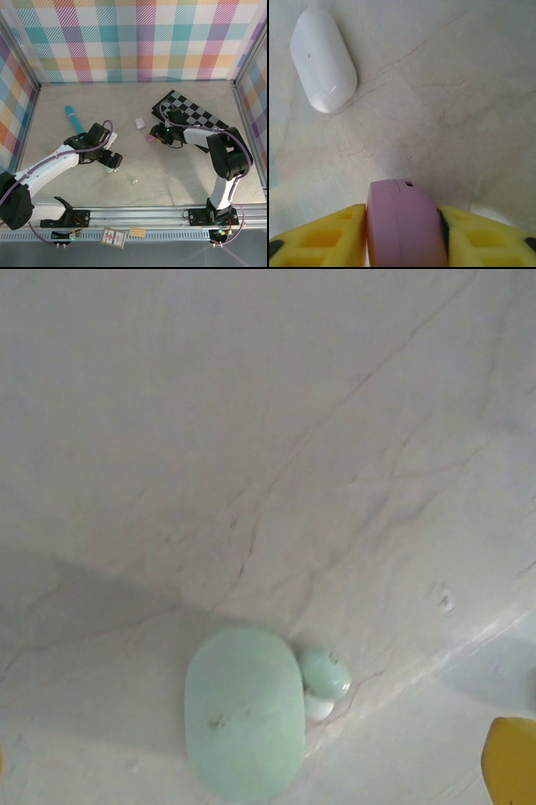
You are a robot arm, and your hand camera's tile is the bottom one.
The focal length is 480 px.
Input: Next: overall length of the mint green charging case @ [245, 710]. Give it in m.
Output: 0.060
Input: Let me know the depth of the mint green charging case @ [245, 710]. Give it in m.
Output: 0.157
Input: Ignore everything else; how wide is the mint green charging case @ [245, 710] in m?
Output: 0.040
